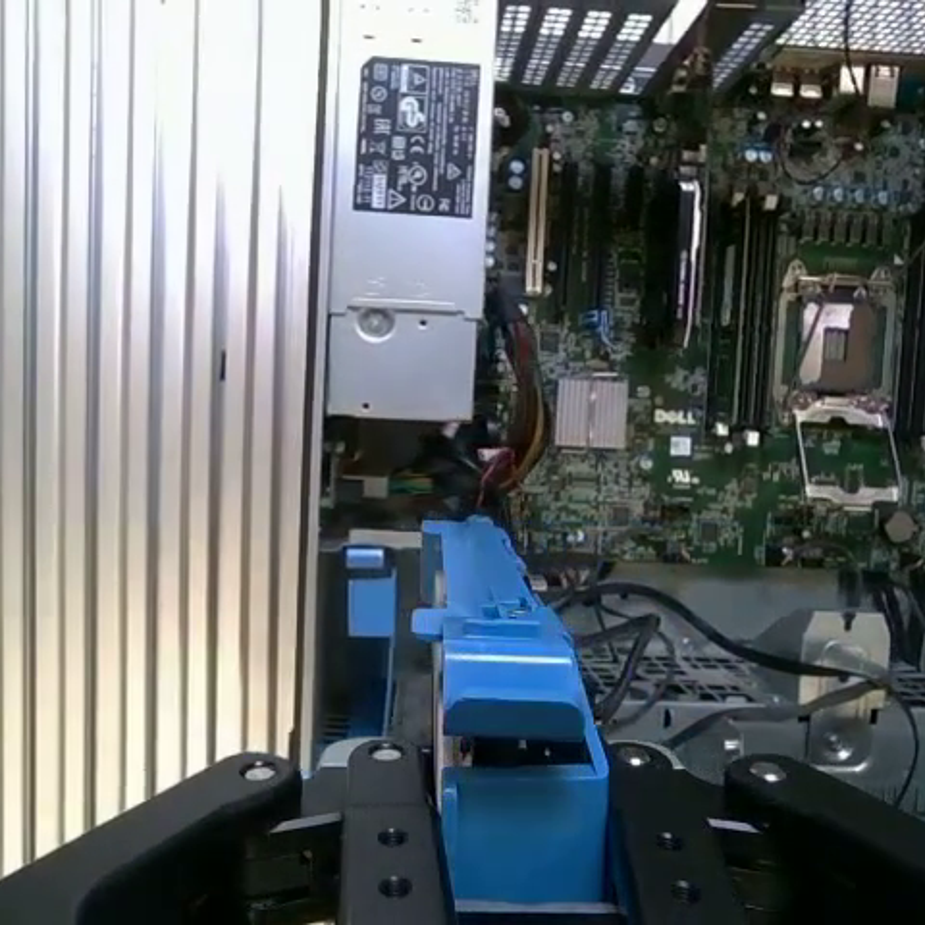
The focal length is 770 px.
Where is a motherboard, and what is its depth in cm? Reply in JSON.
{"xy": [746, 299], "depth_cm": 48.4}
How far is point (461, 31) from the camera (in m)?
0.326
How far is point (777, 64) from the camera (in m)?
0.456
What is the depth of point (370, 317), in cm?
33.3
